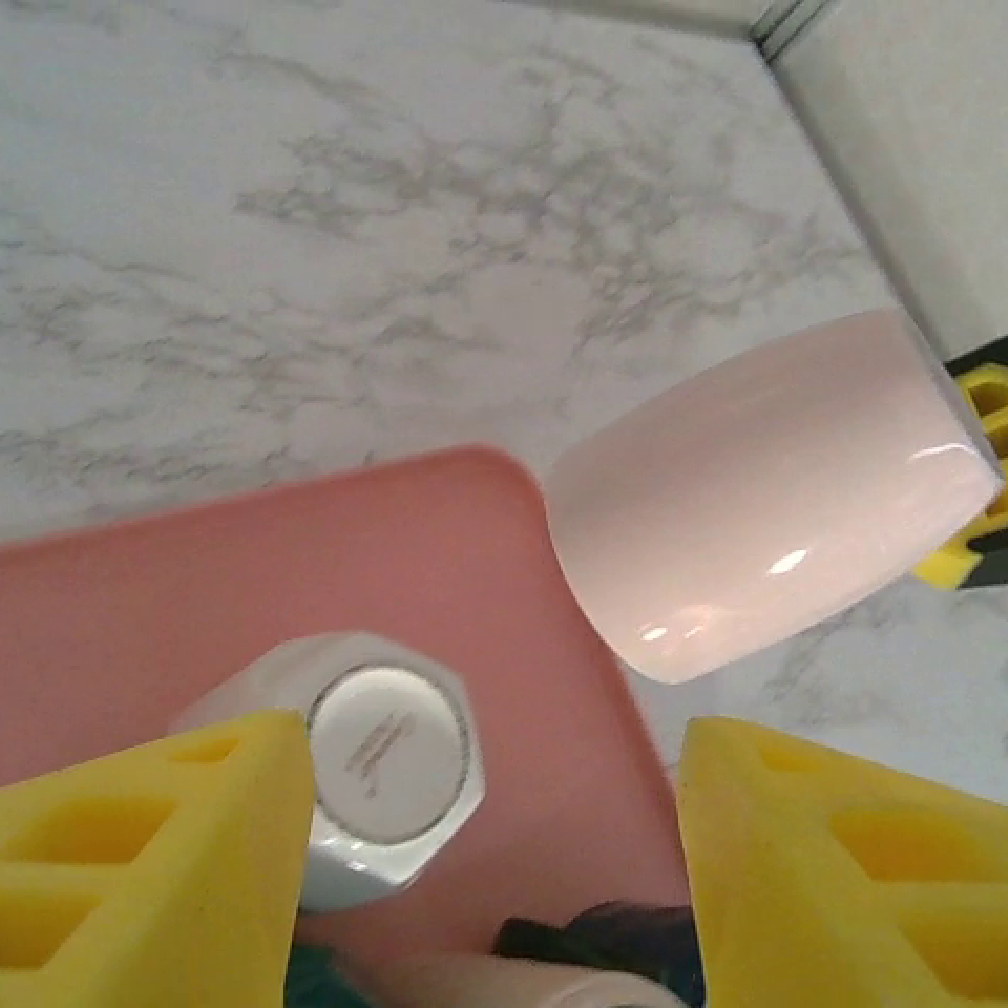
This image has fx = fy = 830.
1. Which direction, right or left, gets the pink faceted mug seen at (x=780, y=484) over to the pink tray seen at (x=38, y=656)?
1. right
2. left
2. left
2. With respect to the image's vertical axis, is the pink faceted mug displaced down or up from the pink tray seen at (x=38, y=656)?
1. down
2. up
2. up
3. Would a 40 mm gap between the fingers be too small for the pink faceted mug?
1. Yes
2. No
1. Yes
